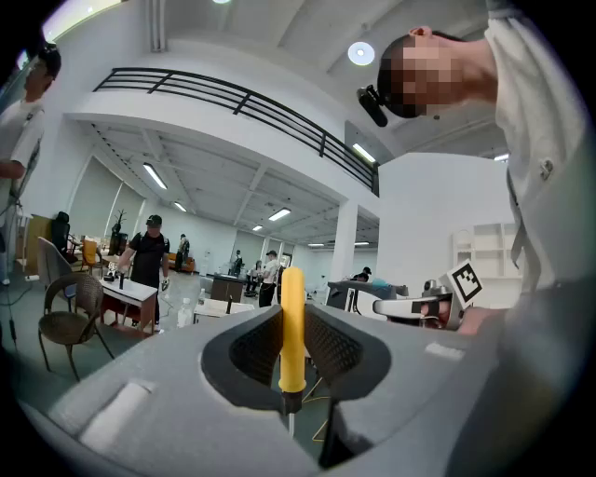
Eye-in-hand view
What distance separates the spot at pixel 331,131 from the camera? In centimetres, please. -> about 267.0 cm
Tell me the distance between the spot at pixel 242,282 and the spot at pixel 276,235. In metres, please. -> about 2.181 m
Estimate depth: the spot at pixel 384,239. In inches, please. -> about 100.3 in
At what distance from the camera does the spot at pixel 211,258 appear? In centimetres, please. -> about 503.3 cm
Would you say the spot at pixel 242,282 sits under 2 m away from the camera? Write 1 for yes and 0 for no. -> 0
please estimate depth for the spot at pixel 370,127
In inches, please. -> about 123.1 in
